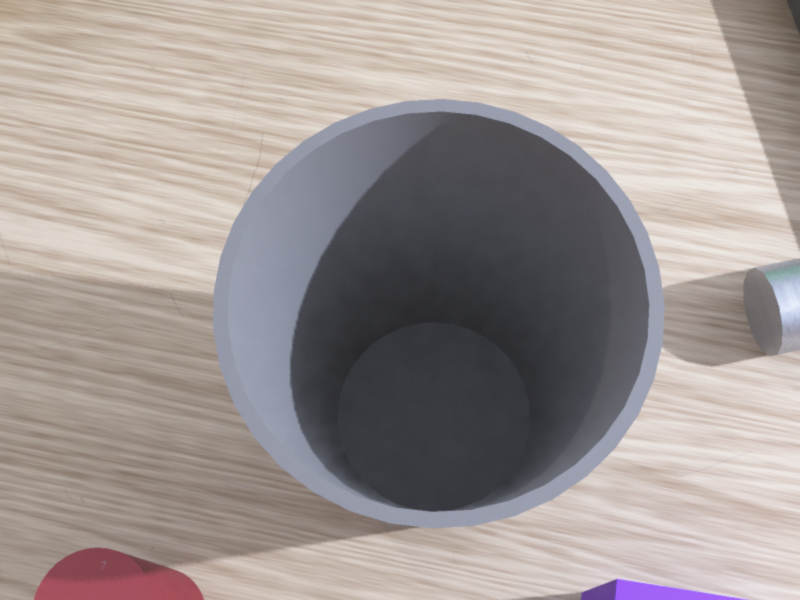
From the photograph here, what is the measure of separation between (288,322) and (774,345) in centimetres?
14.6

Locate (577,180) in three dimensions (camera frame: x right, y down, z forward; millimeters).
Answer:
(38, -25, 223)

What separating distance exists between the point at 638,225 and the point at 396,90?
0.512ft

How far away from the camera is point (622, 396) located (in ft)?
0.683

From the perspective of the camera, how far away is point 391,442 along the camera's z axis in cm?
30.9

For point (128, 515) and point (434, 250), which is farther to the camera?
point (128, 515)

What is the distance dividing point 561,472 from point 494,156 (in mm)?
73

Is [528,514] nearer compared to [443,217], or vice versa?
[443,217]

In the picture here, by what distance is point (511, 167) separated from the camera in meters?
0.235

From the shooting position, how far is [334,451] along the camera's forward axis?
0.940ft

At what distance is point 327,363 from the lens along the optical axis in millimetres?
293

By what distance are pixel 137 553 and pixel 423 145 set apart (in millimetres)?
153

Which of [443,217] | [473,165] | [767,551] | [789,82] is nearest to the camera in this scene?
[473,165]

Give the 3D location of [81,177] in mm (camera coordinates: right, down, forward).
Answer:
(-104, -40, 343)

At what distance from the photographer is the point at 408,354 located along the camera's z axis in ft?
1.040

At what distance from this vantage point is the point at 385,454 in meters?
0.308

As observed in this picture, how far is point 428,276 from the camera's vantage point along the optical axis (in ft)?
0.958
